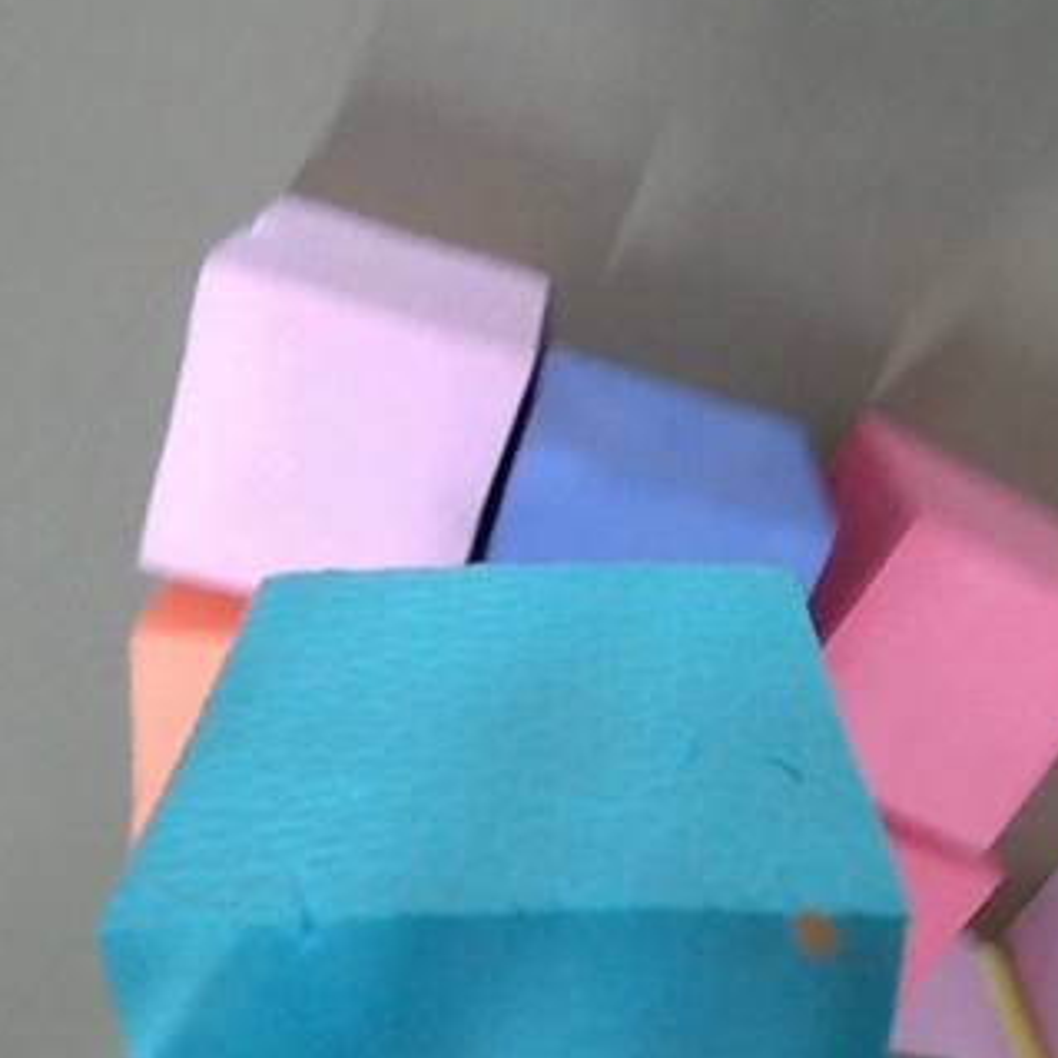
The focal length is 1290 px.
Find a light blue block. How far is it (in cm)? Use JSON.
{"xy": [509, 870], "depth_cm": 9.6}
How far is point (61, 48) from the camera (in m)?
0.259
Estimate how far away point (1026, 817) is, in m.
0.346
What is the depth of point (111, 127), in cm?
26.6
